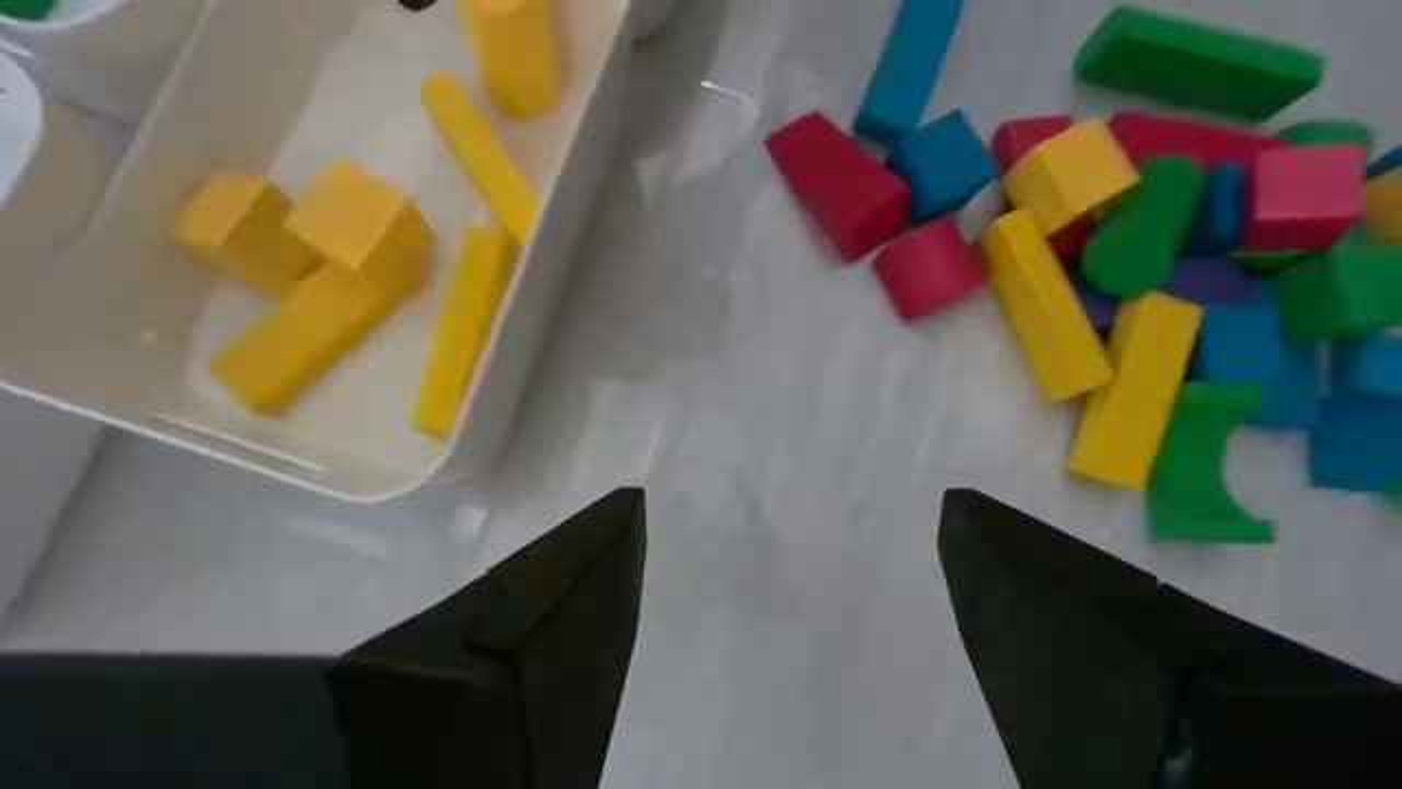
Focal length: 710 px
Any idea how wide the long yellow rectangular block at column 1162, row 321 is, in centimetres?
Best guess: 2.5 centimetres.
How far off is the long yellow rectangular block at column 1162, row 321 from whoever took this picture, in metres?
Somewhere near 0.265 metres.
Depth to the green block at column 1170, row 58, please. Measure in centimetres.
The green block at column 1170, row 58 sits about 29.3 centimetres away.
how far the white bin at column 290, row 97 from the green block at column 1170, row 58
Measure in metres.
It comes to 0.358 metres.
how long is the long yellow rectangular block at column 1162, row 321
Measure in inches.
Looks like 2.9 inches.
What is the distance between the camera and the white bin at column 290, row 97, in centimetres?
It's roughly 27.5 centimetres from the lens.
